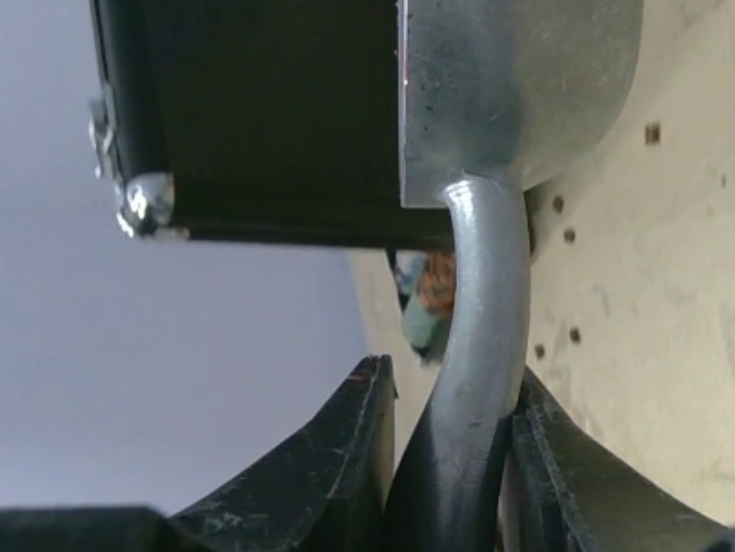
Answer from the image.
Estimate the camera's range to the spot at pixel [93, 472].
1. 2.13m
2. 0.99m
2.

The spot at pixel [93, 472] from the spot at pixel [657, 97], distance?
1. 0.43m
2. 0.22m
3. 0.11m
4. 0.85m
4.

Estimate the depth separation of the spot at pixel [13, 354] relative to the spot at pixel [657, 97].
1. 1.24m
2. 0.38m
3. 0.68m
3.

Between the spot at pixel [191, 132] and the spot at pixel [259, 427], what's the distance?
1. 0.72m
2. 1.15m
1.

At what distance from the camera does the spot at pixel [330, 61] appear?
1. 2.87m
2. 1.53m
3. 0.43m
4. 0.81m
3.

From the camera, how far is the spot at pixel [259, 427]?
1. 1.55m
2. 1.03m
2.

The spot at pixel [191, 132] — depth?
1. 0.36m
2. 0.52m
1.

